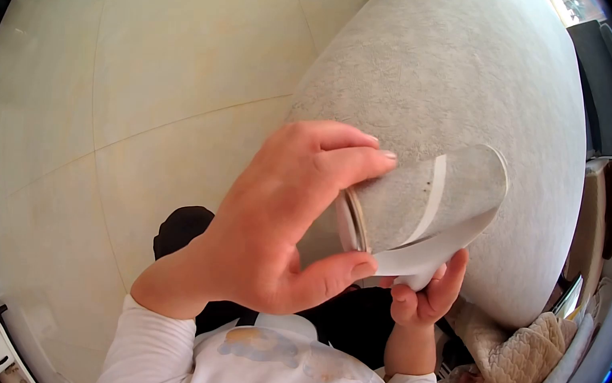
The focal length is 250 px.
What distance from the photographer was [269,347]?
254 millimetres

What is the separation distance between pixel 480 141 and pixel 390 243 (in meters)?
0.30

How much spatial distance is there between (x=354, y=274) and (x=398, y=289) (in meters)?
0.10

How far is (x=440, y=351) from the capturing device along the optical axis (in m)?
0.65

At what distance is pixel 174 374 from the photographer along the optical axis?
0.518 ft

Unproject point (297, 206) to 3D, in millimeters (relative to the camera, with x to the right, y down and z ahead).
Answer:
(-4, 7, 109)

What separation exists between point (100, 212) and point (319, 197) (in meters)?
0.85

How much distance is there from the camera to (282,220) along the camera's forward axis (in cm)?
11.2

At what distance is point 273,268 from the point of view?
11.6cm

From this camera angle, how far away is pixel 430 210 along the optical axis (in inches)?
4.64

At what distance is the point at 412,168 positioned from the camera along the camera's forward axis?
0.13m

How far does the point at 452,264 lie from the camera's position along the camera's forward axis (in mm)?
156

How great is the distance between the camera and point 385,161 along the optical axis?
0.390 ft

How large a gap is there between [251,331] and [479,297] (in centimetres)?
45.9

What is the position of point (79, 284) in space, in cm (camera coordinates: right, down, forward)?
(-78.4, 32.8, 53.6)

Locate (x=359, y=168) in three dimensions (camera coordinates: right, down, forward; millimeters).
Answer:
(25, -11, 113)

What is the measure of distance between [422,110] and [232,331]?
0.39m

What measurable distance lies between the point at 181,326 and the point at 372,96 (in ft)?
1.20
